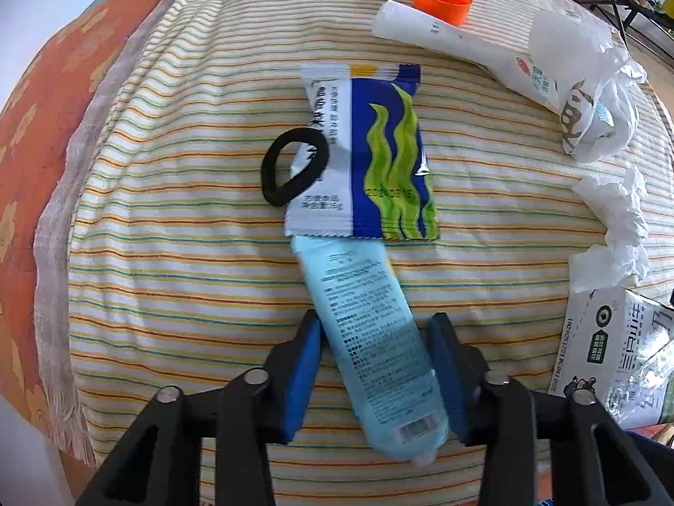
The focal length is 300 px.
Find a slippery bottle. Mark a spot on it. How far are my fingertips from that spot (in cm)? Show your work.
Where the fingertips would meet: at (374, 322), depth ≈ 13.1 cm
Slippery bottle: at (363, 310), depth ≈ 10.1 cm
Forward = object depth - fingertip depth = 10.1 - 13.1 = -3.0 cm
Right of the fingertips ≈ -0.3 cm
Down from the fingertips ≈ -1.2 cm
Straight-line distance = sqrt(forward^2 + right^2 + down^2) = sqrt((-3.0)^2 + (-0.3)^2 + (-1.2)^2) = 3.2 cm
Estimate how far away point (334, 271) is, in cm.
10.5
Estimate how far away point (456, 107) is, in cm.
14.6
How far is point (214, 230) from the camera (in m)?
0.114
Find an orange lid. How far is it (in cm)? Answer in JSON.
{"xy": [437, 6], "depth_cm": 15.8}
